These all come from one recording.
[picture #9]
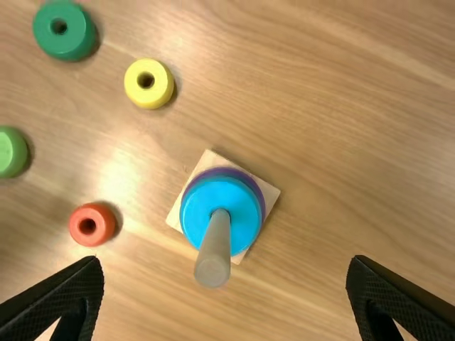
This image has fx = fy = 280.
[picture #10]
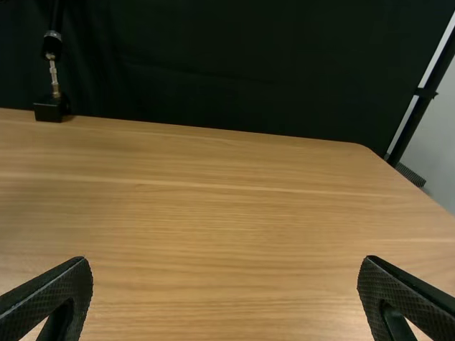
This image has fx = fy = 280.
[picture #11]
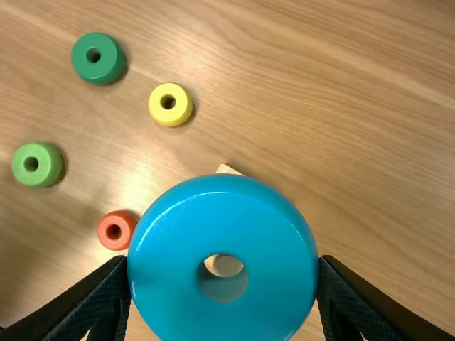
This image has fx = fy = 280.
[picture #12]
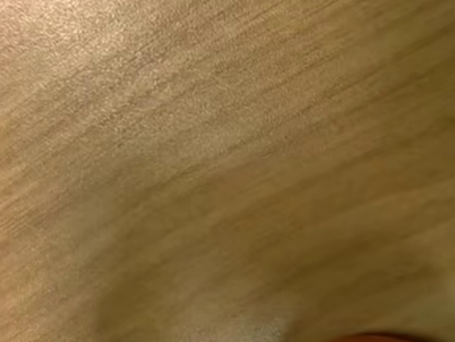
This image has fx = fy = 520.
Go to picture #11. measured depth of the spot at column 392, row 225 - 303 mm
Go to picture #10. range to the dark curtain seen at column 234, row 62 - 643 mm
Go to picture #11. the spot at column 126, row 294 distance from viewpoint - 90 mm
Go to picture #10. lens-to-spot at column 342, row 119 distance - 737 mm
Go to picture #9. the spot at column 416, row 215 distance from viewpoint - 286 mm
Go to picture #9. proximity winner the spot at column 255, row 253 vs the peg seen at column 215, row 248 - the peg seen at column 215, row 248
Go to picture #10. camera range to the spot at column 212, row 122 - 709 mm
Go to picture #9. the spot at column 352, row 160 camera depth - 285 mm
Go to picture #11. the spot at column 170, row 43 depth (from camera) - 321 mm
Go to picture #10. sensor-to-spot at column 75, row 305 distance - 85 mm
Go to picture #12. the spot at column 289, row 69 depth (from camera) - 90 mm
